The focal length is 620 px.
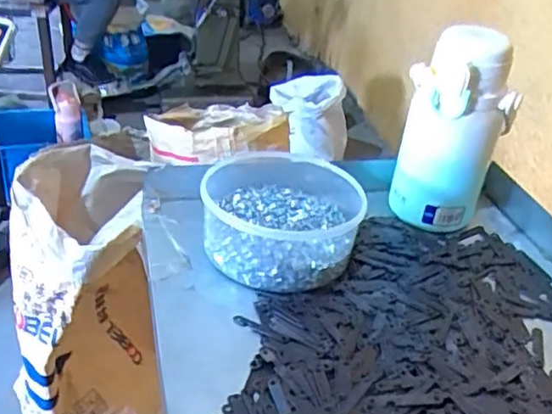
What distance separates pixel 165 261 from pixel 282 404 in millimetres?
195

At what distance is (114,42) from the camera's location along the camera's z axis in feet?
8.960

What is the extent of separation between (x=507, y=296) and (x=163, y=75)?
8.105 ft

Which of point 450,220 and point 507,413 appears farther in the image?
point 450,220

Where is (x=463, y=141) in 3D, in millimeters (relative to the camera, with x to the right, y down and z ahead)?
(181, -64, 611)

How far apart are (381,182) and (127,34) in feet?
7.092

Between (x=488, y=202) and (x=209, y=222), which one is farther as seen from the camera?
(x=488, y=202)

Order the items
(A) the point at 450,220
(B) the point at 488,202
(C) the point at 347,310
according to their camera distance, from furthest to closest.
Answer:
1. (B) the point at 488,202
2. (A) the point at 450,220
3. (C) the point at 347,310

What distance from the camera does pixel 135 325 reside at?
1.420 metres

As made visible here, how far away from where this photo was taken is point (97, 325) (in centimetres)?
129.9

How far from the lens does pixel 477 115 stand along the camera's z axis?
23.58 inches

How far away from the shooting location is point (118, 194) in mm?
1314

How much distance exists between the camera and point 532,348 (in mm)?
518

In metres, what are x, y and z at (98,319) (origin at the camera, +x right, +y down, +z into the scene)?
(-0.373, 0.237, 1.301)

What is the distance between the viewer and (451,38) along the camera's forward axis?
59.8 centimetres

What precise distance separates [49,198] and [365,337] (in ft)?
2.730

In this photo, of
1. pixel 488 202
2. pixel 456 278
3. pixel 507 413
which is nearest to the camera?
pixel 507 413

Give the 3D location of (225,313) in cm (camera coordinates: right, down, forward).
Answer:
(-4.3, 8.9, 52.1)

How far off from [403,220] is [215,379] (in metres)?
0.307

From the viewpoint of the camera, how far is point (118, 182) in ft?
4.322

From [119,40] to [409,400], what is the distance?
253.0 centimetres

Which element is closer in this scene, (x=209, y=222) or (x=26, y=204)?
(x=209, y=222)

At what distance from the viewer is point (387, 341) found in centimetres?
50.1
